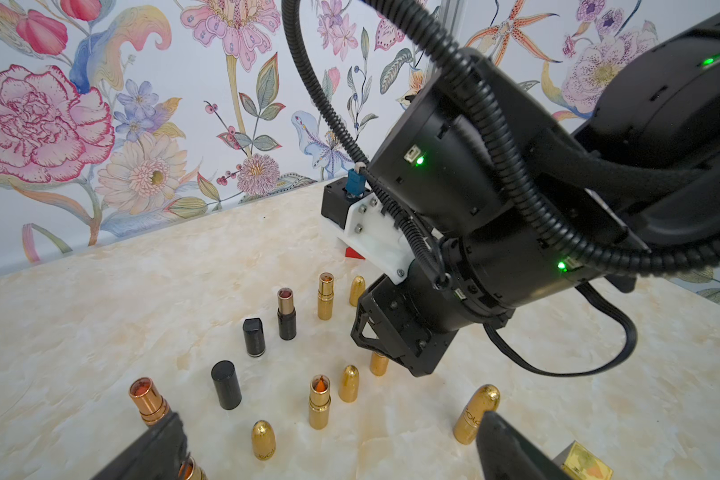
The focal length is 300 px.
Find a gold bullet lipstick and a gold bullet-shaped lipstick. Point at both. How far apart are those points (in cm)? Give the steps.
Gold bullet lipstick: pixel (325, 279), depth ~ 35.0 cm
Gold bullet-shaped lipstick: pixel (319, 384), depth ~ 25.3 cm
Difference in the image plane ~ 7.7 cm
Depth difference = 35.0 - 25.3 = 9.7 cm
Distance = sqrt(difference in the image plane**2 + depth difference**2) = sqrt(7.7**2 + 9.7**2) = 12.4 cm
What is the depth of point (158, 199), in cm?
51.4
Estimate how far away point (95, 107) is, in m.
0.406
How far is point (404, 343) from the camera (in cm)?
20.0
